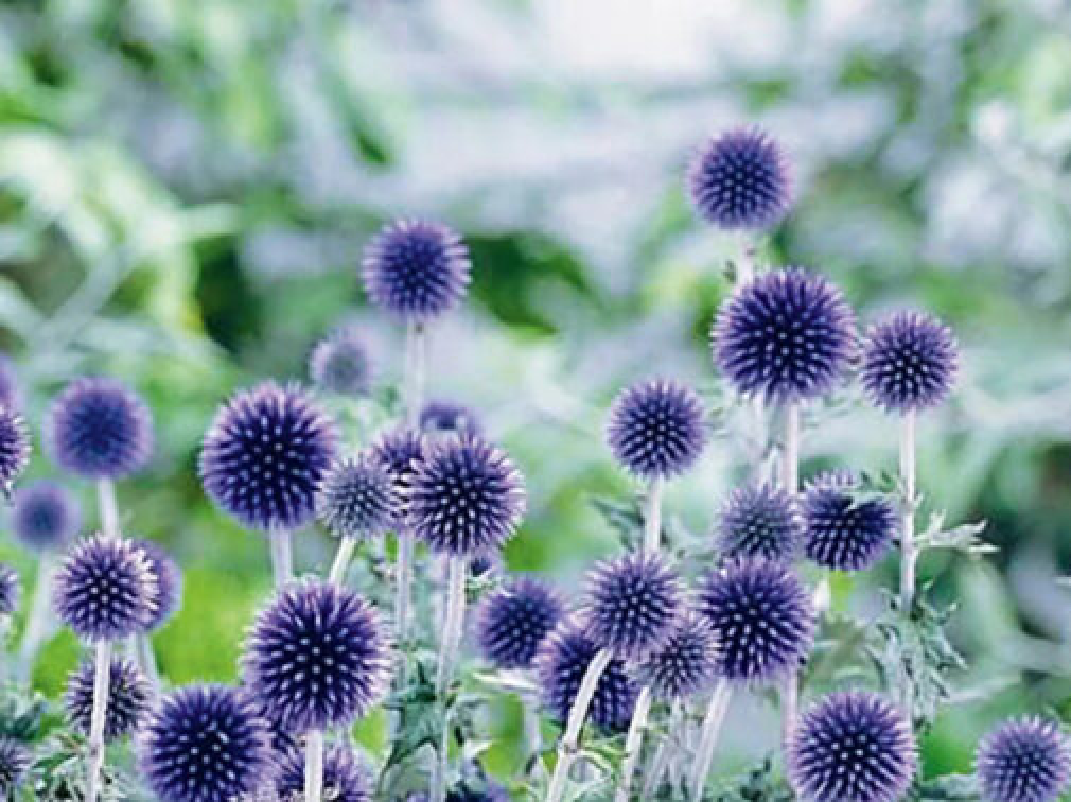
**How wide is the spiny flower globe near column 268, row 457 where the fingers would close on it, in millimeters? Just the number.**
41

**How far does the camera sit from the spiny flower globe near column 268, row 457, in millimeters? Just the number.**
984

